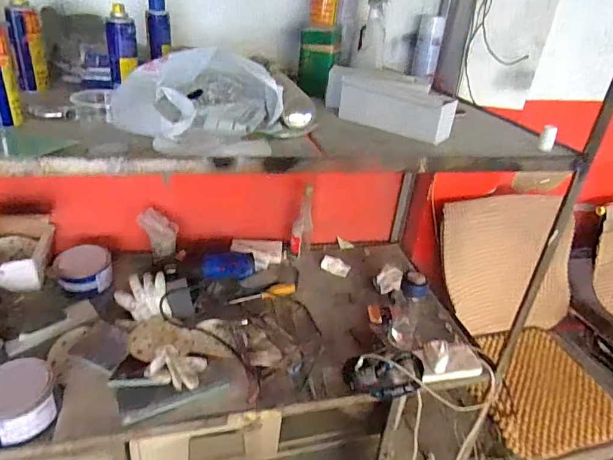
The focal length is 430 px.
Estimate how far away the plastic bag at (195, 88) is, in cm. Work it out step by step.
Edges: (110, 96), (282, 91)
Real size ≈ 29.9 cm
Size in pixels = √((282 - 110)² + (96 - 91)²) = 172 px
Distance = focal length × real size / size in pixels = 430 × 29.9 / 172 = 74.8 cm
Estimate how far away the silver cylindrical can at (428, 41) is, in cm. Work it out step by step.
Edges: (433, 14), (421, 77)
Real size ≈ 17.5 cm
Size in pixels = √((433 - 421)² + (77 - 14)²) = 64 px
Distance = focal length × real size / size in pixels = 430 × 17.5 / 64 = 117.6 cm
